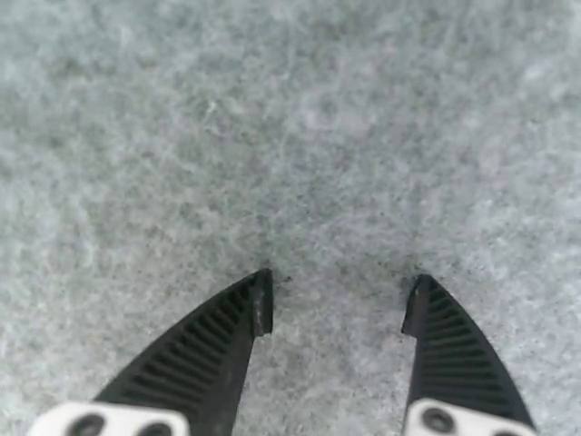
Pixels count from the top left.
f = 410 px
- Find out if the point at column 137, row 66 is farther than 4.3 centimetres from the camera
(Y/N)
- Y.
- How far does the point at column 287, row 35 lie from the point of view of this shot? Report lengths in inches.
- 3.7 inches.
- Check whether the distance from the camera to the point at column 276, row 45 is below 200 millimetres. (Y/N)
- Y.
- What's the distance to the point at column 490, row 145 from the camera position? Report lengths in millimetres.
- 101 millimetres.
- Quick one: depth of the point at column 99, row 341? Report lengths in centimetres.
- 11.8 centimetres.
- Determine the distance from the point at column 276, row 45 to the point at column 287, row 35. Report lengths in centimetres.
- 0.3 centimetres.
